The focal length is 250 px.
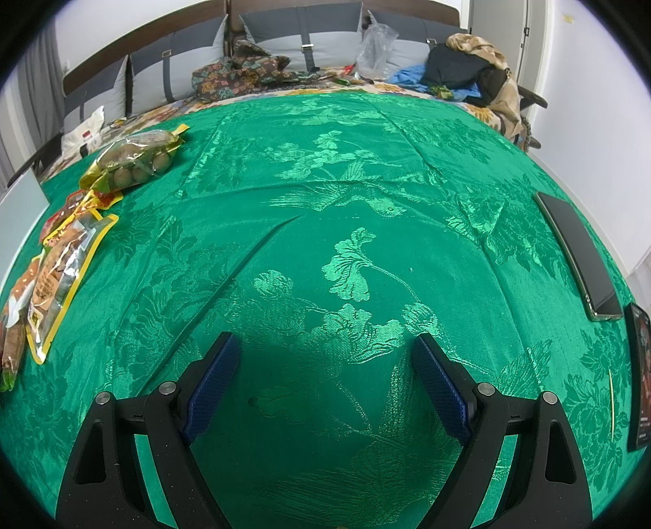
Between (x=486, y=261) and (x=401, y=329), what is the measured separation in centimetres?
8.6

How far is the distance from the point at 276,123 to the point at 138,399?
0.340 metres

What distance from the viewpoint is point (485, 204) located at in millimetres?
185

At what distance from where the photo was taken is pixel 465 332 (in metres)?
0.118

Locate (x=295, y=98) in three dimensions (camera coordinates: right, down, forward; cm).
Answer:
(-4.9, -31.5, 38.3)

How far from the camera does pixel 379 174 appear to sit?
20.8cm

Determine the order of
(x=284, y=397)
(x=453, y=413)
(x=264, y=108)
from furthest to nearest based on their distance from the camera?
1. (x=264, y=108)
2. (x=284, y=397)
3. (x=453, y=413)

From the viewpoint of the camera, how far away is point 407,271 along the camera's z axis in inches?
5.64

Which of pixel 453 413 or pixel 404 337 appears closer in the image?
pixel 453 413

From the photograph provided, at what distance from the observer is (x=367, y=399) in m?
0.101

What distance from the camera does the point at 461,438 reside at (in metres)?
0.057

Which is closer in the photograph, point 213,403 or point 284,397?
point 213,403

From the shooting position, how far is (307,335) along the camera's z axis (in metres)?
0.121

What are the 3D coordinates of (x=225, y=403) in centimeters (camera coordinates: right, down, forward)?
(-4.5, 6.3, 9.9)

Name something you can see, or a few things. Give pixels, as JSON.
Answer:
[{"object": "phone", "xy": [578, 256]}]

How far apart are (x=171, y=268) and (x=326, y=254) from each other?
105 mm

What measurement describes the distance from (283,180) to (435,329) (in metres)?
0.164

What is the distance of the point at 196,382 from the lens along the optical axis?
0.241ft
